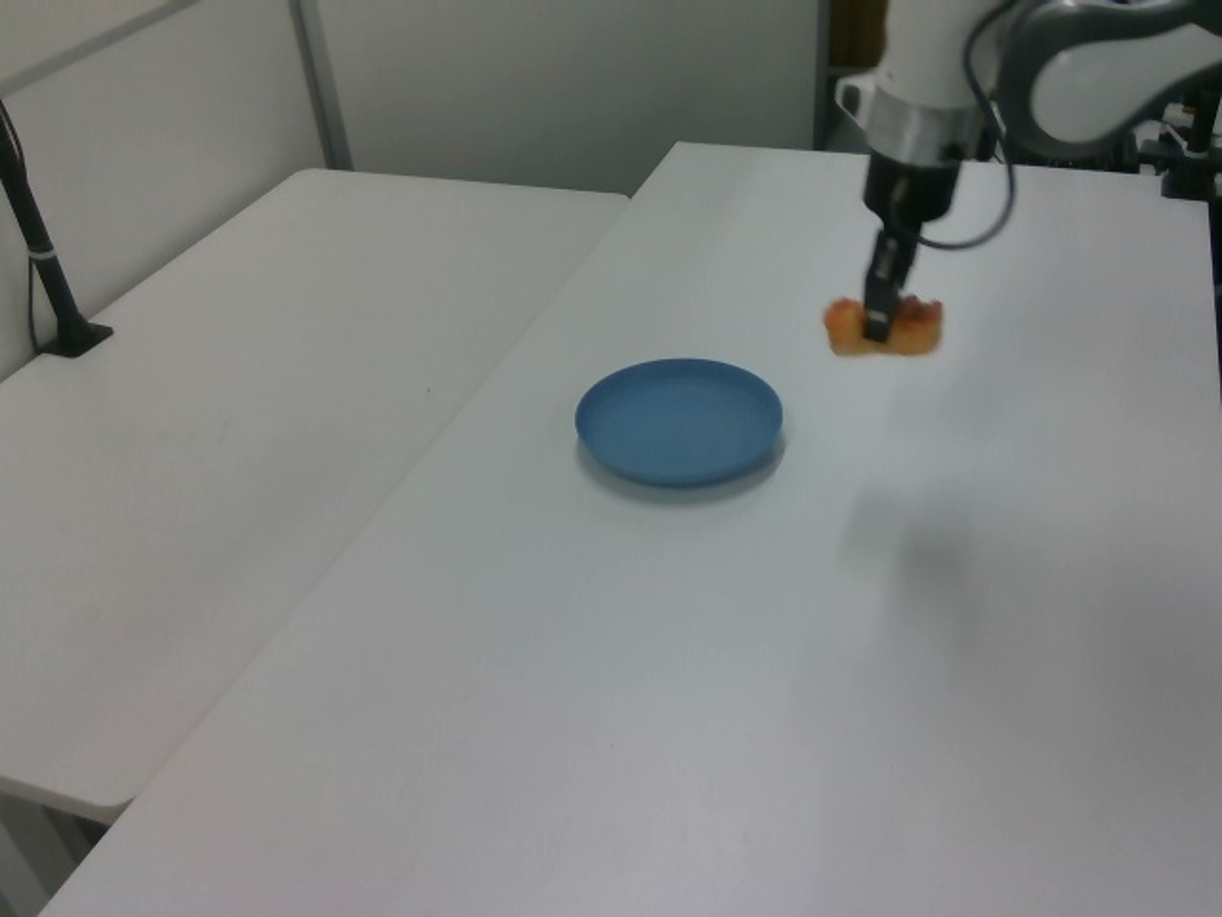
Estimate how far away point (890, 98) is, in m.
0.900
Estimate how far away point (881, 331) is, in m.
1.041
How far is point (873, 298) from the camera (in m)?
1.008
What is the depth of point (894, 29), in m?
0.869
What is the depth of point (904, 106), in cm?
89.0
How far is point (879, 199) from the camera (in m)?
0.954
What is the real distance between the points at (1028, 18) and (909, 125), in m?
0.115
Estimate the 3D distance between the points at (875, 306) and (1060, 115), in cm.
25.9
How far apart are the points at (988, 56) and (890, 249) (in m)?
0.169
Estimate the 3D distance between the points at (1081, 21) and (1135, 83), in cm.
5.3
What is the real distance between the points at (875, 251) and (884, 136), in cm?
11.3
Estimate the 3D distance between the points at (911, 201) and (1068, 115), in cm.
17.6
